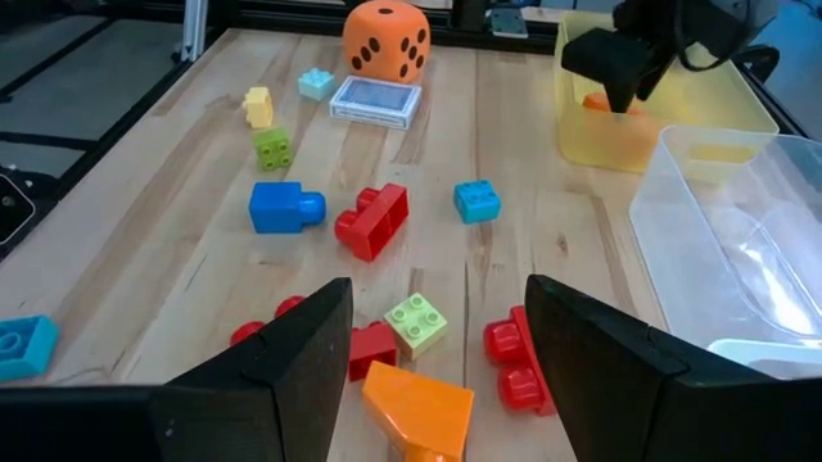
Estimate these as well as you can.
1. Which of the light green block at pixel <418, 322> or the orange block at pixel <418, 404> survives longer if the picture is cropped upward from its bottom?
The light green block
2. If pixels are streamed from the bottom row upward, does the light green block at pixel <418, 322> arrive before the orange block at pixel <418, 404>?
No
